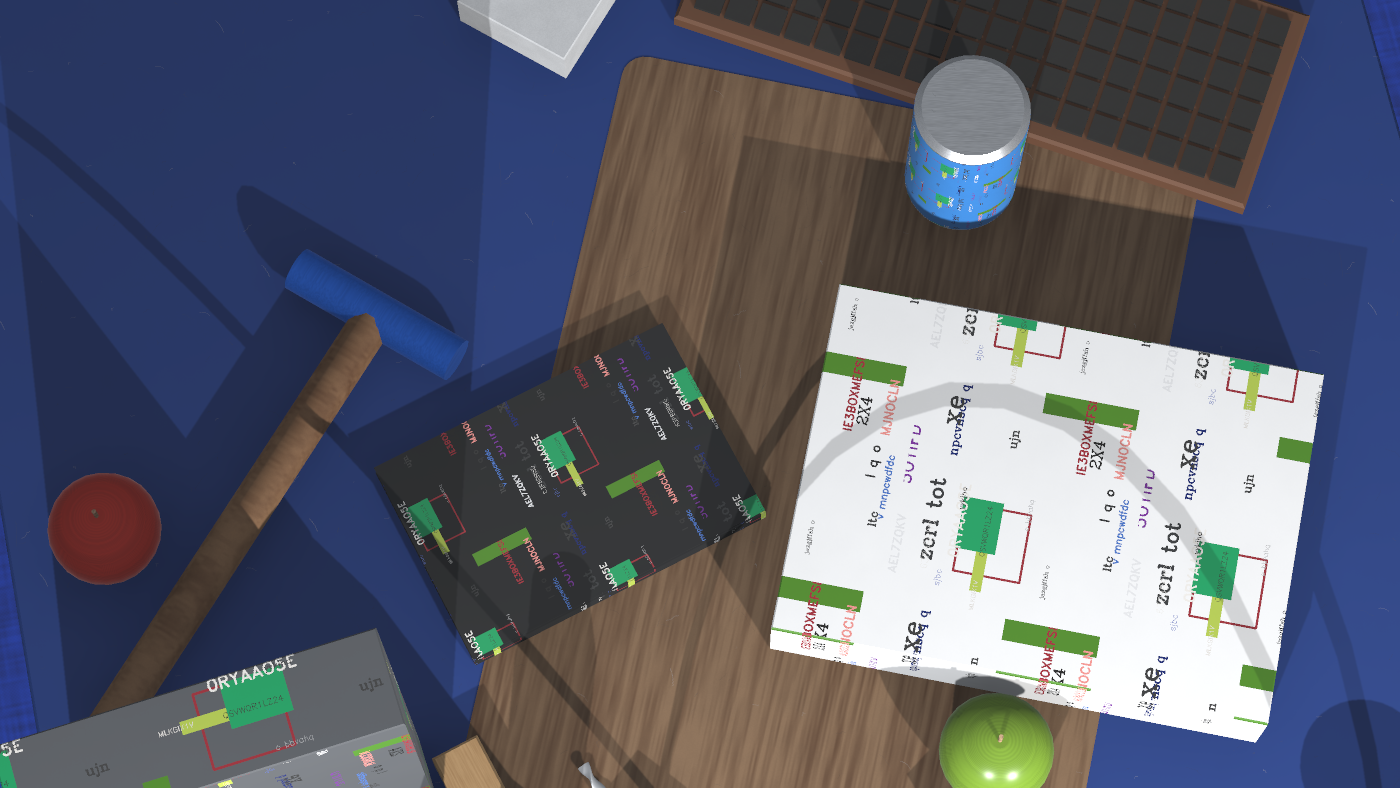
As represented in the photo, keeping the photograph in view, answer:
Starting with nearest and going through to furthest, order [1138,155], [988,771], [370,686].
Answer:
[370,686], [988,771], [1138,155]

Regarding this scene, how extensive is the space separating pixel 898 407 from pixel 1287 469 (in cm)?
22.3

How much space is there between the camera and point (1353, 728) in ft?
7.172

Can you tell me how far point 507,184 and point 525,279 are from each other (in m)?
0.060

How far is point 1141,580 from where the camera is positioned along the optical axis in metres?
2.156

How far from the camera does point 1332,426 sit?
223.6cm

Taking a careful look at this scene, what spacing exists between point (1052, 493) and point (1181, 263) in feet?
0.603

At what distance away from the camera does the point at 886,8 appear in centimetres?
229.5

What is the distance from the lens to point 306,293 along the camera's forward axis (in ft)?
7.354

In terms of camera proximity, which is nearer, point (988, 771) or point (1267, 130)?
point (988, 771)

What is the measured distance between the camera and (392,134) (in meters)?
2.290

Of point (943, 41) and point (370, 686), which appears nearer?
point (370, 686)

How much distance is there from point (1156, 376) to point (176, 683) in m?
0.587

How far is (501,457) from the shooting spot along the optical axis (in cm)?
222.0

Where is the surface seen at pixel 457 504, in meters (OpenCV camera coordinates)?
(-0.140, 0.064, 2.212)

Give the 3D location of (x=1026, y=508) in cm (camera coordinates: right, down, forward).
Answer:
(18.5, 6.5, 216.8)

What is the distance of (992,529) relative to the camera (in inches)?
85.22

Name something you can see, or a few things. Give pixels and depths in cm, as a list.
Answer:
- book (569, 493): 221.4 cm
- hammer (284, 455): 220.8 cm
